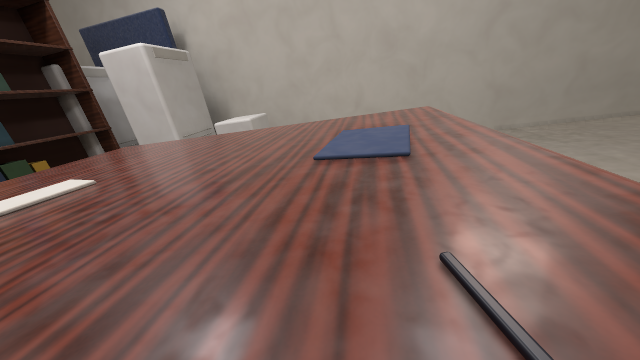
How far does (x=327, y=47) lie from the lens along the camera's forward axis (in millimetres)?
3021

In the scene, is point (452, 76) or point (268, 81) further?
point (268, 81)

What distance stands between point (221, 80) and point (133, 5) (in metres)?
1.50

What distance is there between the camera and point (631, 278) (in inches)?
5.92

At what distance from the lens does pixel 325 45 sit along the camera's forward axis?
3.02 metres

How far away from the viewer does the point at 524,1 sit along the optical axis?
2.54m

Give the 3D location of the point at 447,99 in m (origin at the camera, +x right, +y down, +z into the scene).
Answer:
(1.686, -1.065, 3.036)

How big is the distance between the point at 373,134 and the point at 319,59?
9.535ft

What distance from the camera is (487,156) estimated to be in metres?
0.38

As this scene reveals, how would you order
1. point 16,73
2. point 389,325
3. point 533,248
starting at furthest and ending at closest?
point 16,73, point 533,248, point 389,325

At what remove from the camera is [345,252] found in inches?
8.49

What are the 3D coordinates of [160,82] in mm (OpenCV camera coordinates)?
(-1651, -1010, 2377)

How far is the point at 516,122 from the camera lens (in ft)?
9.89

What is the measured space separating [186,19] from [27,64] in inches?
68.80

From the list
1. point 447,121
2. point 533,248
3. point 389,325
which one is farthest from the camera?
point 447,121

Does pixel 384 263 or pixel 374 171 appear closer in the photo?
pixel 384 263

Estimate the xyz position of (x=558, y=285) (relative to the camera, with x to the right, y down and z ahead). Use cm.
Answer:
(16.0, 7.1, 15.4)

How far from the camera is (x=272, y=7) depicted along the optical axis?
2.94 meters

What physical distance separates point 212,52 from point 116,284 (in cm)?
384.4

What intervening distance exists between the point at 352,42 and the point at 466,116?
180.3 centimetres

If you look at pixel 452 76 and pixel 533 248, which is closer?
pixel 533 248

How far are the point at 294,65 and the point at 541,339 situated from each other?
3504mm

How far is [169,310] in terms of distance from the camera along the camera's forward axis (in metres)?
0.18
